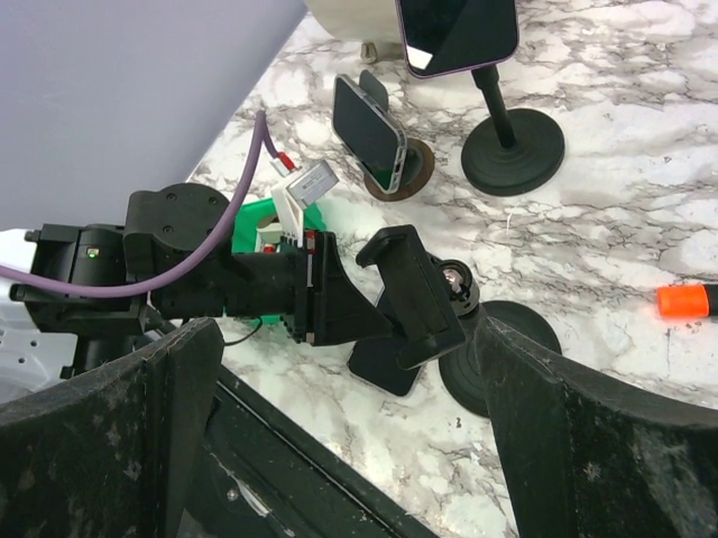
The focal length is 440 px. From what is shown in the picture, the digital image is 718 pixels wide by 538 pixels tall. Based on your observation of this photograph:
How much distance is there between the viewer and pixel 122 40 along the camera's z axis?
64.8cm

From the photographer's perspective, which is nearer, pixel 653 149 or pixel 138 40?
pixel 653 149

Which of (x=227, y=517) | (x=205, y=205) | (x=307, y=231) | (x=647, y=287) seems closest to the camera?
(x=205, y=205)

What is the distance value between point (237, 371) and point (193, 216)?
0.983 feet

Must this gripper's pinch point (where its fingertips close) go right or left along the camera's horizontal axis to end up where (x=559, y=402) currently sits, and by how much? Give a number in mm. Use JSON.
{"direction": "right", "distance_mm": 44}

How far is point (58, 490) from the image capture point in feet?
0.234

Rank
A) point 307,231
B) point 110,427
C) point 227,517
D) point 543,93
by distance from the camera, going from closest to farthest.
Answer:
point 110,427
point 307,231
point 227,517
point 543,93

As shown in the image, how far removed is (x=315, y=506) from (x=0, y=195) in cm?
59.5

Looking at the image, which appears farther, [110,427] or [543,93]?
[543,93]

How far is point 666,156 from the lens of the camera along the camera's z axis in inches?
16.92

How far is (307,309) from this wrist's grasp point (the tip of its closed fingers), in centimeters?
21.1

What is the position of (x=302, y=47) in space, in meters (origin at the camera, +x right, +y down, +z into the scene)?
(-0.106, -0.397, 0.770)

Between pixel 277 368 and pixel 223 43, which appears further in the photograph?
pixel 223 43

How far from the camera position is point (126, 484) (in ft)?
0.298

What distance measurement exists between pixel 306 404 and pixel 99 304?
9.70 inches

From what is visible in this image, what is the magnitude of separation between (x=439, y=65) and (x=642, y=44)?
36.9cm

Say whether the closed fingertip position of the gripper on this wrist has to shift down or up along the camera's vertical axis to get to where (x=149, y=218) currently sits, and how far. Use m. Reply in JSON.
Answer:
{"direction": "up", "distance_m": 0.055}

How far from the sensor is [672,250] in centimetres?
39.4

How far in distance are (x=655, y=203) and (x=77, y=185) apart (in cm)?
76.9

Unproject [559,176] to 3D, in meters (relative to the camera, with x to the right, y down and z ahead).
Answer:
(0.211, -0.103, 0.469)

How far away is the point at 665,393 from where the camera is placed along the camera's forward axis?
353mm

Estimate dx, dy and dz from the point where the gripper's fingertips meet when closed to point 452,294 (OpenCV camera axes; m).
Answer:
(0.058, -0.007, 0.104)

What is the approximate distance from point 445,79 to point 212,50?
0.424 m

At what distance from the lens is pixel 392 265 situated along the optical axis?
0.249 metres

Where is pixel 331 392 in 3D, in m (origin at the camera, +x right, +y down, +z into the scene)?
(-0.034, 0.131, 0.478)

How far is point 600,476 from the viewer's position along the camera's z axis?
71mm

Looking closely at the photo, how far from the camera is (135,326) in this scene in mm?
330
